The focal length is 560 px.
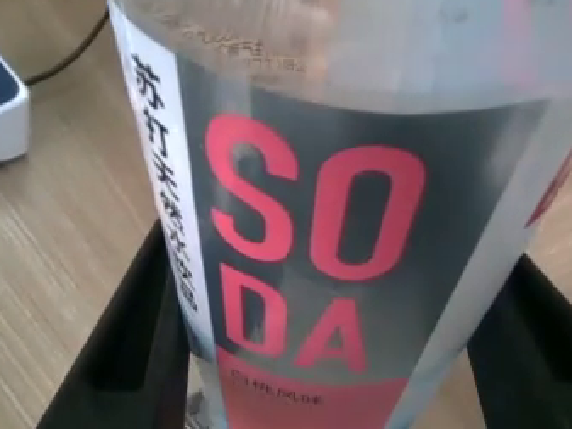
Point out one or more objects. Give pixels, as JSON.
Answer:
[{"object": "bottle", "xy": [358, 197]}]

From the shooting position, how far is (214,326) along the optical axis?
8.4 centimetres

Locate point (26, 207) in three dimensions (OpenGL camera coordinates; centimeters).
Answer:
(-18.1, 0.5, -38.4)

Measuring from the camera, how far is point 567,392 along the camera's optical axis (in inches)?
3.09

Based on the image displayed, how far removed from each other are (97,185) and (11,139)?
69 mm

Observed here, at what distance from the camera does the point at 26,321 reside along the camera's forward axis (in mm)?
347

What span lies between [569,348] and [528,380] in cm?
1.0

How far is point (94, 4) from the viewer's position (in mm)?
506

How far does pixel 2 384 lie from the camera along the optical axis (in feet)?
1.059

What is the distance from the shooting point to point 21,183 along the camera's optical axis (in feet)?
1.281

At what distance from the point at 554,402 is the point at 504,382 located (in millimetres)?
15

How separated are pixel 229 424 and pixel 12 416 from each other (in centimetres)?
26.7

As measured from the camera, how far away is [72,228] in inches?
15.41

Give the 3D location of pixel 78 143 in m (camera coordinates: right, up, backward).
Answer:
(-0.160, 0.055, -0.429)

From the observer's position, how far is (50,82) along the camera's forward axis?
1.452ft
